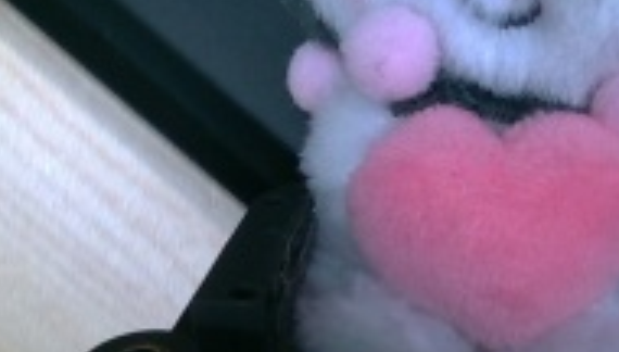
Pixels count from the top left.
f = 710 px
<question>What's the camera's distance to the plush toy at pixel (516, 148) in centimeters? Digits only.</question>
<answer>6.9</answer>
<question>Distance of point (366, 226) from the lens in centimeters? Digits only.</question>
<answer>7.4</answer>
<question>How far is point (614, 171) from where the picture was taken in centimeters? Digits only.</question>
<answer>6.7</answer>
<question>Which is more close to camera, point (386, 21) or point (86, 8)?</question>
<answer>point (386, 21)</answer>
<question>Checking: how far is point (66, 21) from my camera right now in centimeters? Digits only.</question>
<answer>16.6</answer>
